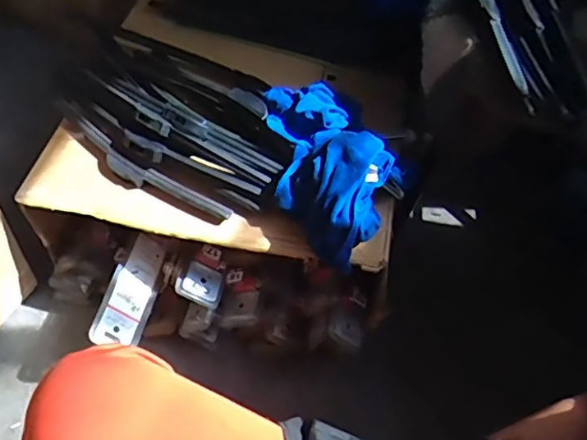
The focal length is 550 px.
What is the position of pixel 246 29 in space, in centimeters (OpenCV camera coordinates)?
(-8.9, -36.0, 103.8)

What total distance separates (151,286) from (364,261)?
33.3 centimetres

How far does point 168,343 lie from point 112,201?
249 millimetres

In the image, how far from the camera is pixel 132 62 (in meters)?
0.929

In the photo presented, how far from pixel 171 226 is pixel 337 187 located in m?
0.232

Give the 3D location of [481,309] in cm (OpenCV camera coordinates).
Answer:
(42.9, 20.3, 126.0)

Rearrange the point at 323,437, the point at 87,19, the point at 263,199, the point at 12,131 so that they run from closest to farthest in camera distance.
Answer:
the point at 323,437 < the point at 263,199 < the point at 87,19 < the point at 12,131

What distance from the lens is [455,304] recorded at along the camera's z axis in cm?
127.4

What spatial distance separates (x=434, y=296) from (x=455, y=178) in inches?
14.33

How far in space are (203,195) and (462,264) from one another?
666 mm

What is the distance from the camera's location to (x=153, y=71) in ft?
2.984

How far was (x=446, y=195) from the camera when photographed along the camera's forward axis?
1.082m

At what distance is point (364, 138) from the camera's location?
73.8cm

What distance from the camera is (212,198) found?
777 millimetres

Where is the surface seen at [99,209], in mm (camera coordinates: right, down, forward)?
(-273, -14, 766)

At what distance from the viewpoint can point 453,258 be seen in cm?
119.9

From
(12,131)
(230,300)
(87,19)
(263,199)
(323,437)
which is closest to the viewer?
(323,437)

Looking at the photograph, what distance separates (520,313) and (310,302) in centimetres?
61.4

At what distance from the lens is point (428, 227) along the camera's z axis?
113.9 centimetres

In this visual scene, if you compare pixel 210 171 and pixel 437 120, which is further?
pixel 437 120

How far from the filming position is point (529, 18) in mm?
719

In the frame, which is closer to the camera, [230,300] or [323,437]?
[323,437]

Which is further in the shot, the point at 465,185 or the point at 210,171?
the point at 465,185
